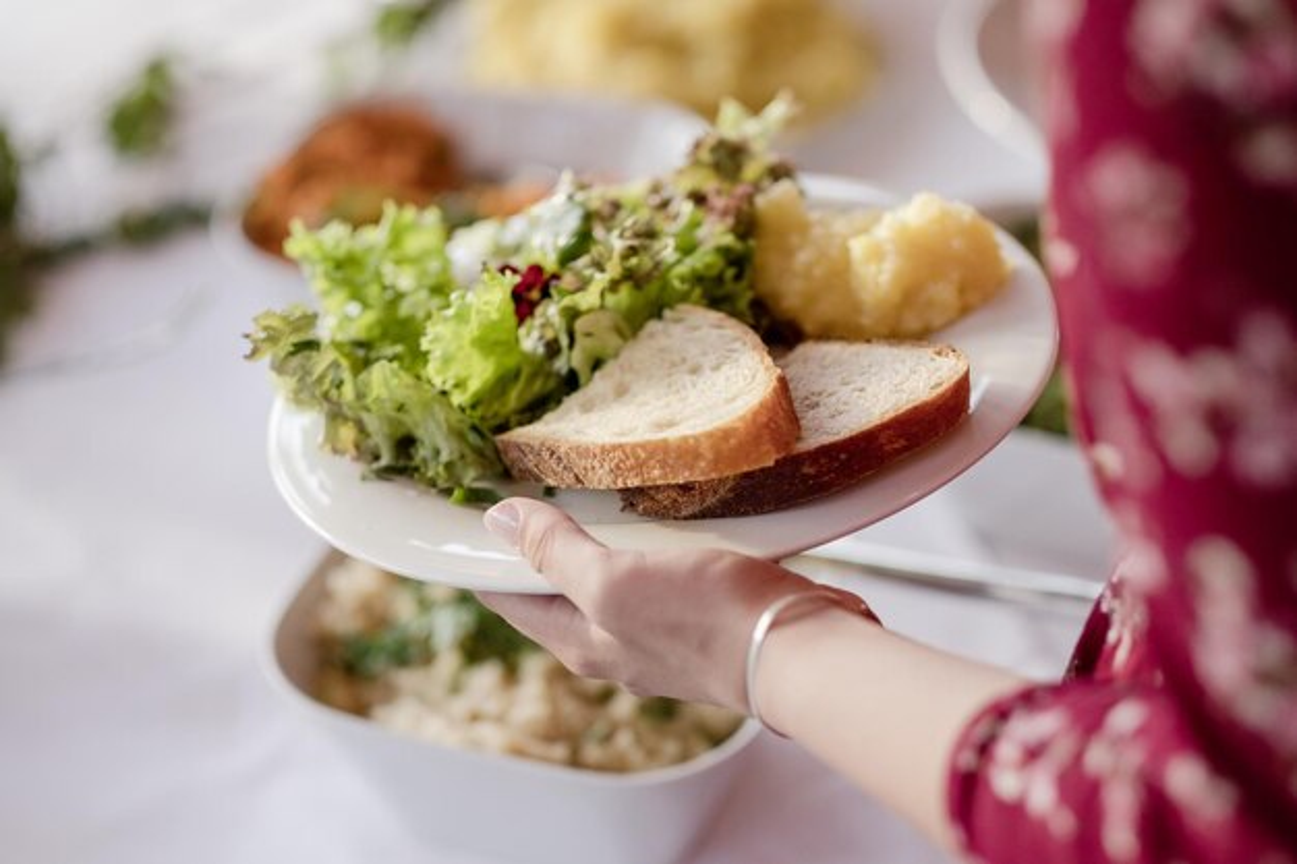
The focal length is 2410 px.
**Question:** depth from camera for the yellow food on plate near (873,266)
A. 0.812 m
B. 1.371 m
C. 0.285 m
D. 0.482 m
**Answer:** A.

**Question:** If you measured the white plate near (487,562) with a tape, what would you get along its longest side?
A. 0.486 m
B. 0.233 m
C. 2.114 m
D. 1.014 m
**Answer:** B.

